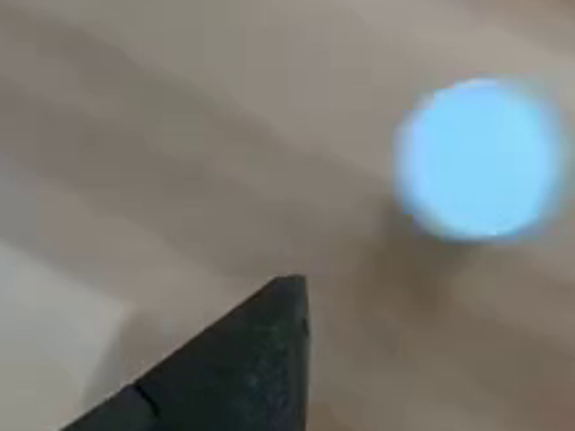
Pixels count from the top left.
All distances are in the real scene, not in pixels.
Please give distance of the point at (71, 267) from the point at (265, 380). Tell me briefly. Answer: Roughly 13.4 cm in a straight line.
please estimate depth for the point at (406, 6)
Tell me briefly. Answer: 20.4 cm or so.
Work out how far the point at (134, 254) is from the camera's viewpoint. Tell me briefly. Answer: Estimated at 20.7 cm.
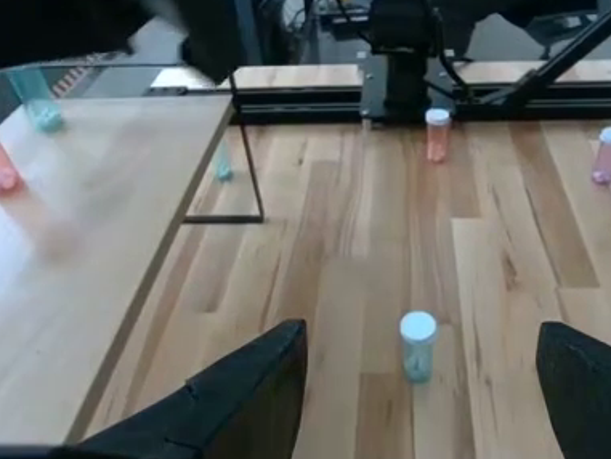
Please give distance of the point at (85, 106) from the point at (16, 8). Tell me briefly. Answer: Roughly 27.5 cm in a straight line.
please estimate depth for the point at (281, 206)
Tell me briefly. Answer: 58.7 cm or so.
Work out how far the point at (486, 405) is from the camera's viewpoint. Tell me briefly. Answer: Estimated at 37.5 cm.
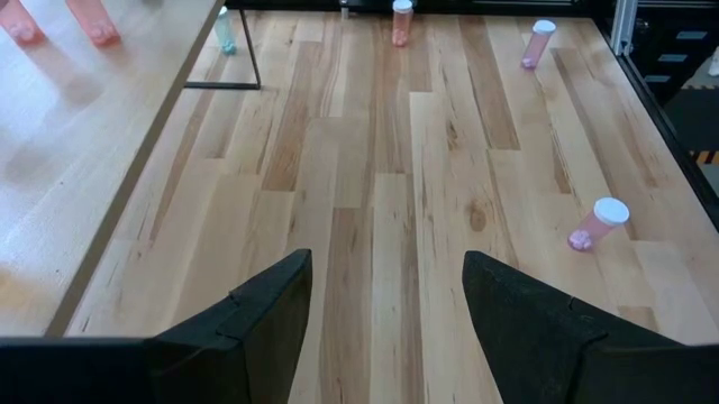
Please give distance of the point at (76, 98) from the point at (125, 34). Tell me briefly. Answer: Roughly 8.9 cm in a straight line.
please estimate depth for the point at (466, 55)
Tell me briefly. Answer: 54.3 cm or so.
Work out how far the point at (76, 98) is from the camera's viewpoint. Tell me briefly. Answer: Estimated at 25.9 cm.
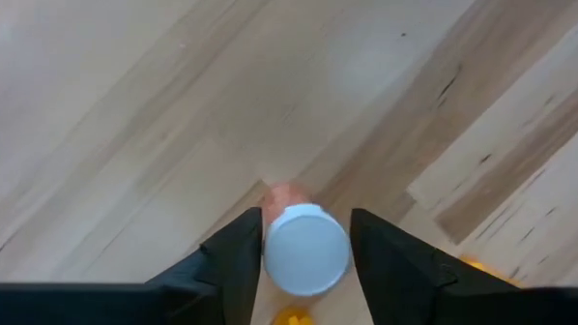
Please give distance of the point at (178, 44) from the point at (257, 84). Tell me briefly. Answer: Roughly 4.0 cm in a straight line.
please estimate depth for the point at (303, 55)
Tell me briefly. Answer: 14.8 cm or so.
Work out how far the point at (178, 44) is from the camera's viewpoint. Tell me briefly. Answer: Estimated at 14.2 cm.
